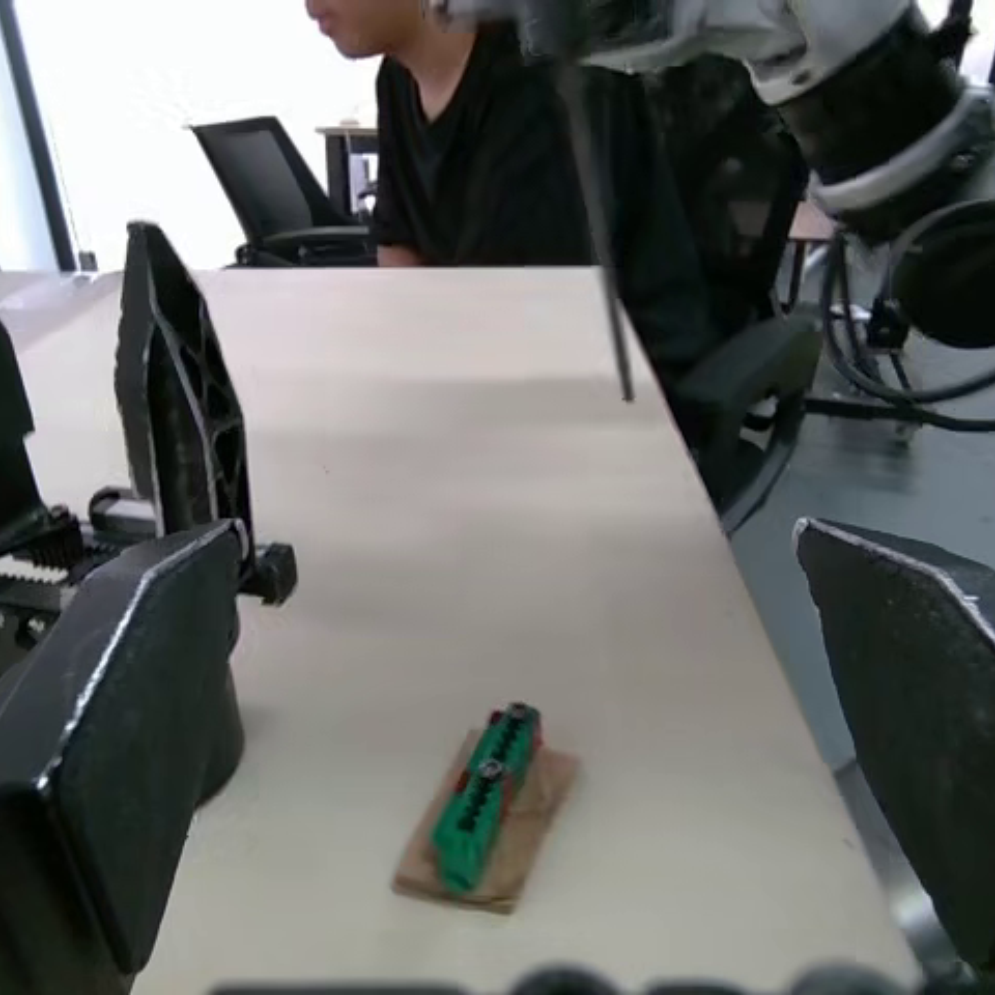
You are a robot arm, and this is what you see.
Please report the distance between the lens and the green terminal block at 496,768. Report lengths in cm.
19
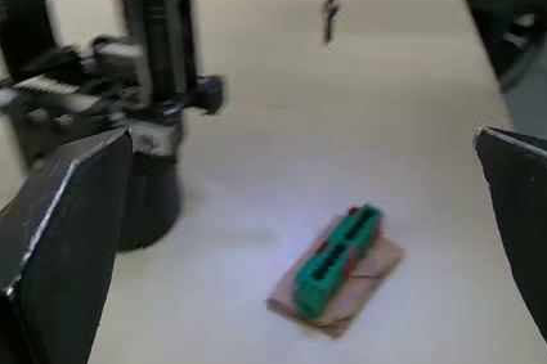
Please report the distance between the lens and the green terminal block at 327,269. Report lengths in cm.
18
